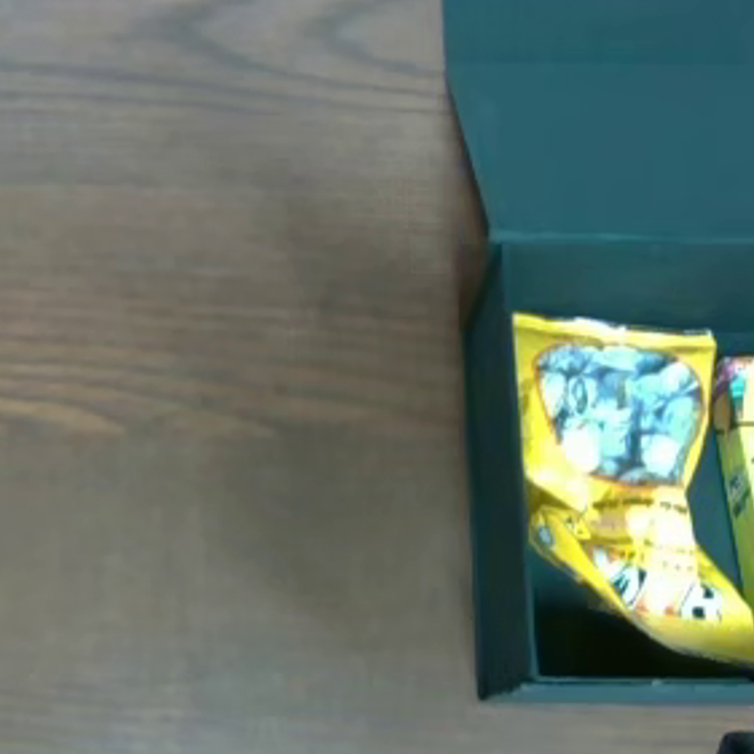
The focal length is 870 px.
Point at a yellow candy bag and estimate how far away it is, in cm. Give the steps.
Location: (613, 379)
Opposite edges: (602, 322), (657, 642)
Apparent size = sqrt((657 - 602)**2 + (642 - 322)**2) = 325 px
Real size ~ 14.5 cm
Distance from the camera = focal length * real size / apparent size = 870 * 14.5 / 325 = 38.8 cm
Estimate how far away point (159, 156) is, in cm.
47.1
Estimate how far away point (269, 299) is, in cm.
44.1
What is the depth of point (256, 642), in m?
0.39
